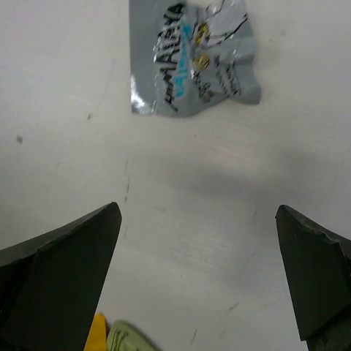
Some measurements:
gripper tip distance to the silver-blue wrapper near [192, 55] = 0.124 m
